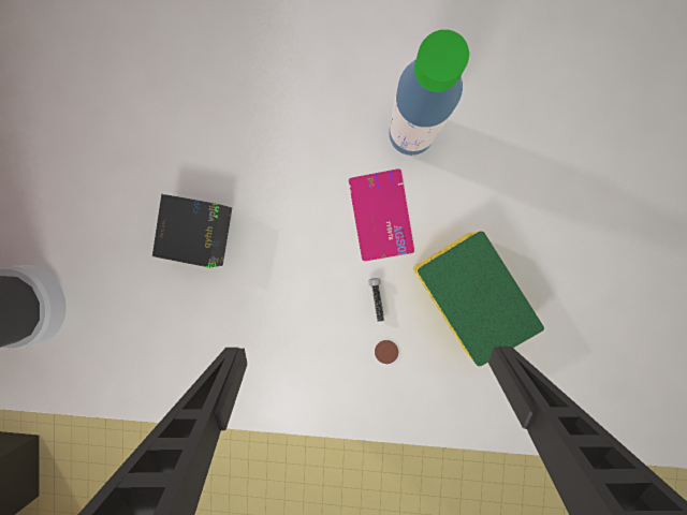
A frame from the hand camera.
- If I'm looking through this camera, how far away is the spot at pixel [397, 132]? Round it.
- 28 cm
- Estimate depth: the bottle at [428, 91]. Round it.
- 20 cm
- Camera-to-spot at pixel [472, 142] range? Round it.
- 31 cm
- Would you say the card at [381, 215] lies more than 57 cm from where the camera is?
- no
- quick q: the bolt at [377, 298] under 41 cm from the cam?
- yes
